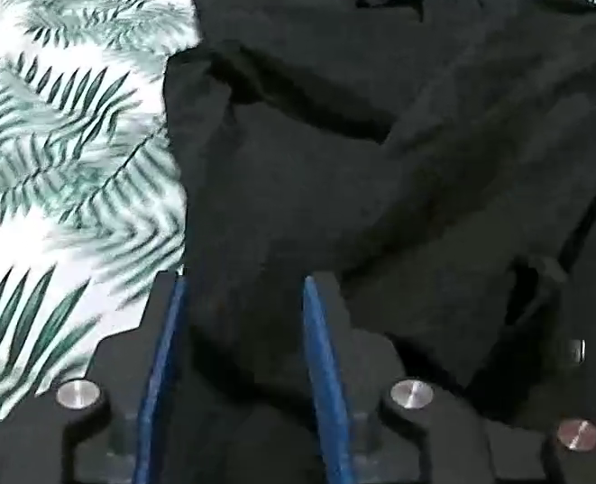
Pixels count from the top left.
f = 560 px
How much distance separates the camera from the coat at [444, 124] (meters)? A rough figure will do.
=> Approximately 0.28 meters.
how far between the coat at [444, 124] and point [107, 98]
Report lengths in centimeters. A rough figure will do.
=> Approximately 22 centimeters.
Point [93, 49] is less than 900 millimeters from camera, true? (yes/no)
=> Yes.
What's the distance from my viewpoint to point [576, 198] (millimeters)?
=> Approximately 264 millimeters.
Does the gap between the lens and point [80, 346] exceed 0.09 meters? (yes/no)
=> Yes.
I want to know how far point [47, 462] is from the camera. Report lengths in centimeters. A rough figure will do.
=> Approximately 7 centimeters.
